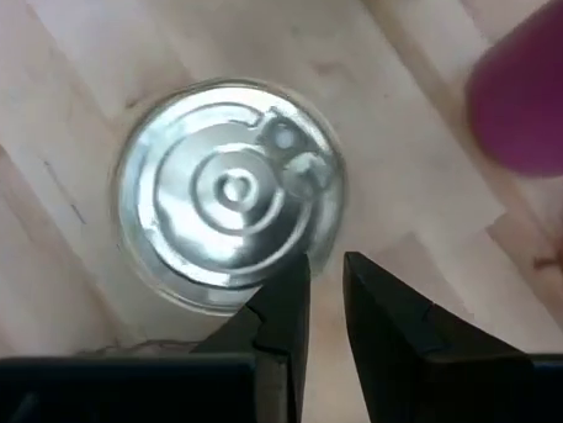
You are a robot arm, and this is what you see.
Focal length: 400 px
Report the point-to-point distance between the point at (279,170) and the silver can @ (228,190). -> About 0.023 m
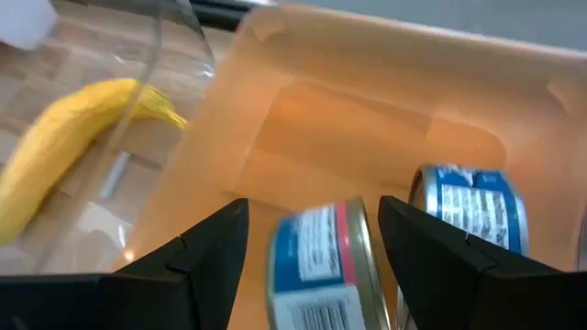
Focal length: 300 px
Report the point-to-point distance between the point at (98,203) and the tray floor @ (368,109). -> About 0.225 m
